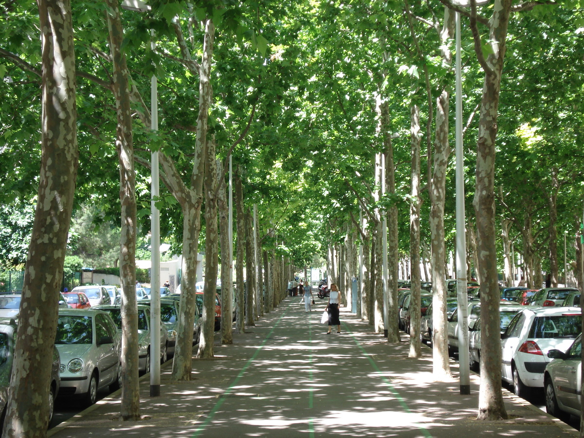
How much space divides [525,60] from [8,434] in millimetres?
16659

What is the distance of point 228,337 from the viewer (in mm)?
22781

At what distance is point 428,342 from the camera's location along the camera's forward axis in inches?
950

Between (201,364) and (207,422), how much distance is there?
7285 millimetres

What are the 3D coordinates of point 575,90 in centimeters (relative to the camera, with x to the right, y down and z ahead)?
(743, -337, 1825)

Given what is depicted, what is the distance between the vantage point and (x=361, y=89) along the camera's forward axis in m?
23.0

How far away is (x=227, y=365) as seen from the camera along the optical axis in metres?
16.7

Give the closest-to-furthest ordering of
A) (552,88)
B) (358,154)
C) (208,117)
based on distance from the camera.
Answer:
(208,117) → (552,88) → (358,154)

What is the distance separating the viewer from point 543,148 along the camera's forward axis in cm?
2348

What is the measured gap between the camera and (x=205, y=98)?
48.6 ft

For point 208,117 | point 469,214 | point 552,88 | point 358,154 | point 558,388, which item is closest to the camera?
point 558,388

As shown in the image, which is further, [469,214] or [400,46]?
[469,214]

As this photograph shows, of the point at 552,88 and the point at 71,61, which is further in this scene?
the point at 552,88

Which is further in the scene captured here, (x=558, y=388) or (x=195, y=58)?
(x=195, y=58)

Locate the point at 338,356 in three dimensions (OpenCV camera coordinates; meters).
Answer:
(1.24, 3.66, 18.45)

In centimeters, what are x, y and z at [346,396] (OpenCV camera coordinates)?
(94, 306, 1200)

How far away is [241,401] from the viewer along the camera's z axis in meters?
11.5

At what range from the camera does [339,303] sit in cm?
2659

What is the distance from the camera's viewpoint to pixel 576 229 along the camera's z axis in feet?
149

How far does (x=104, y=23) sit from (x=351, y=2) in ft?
17.6

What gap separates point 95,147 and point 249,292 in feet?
68.8

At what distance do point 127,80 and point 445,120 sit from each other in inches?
263

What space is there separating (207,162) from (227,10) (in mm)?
10885
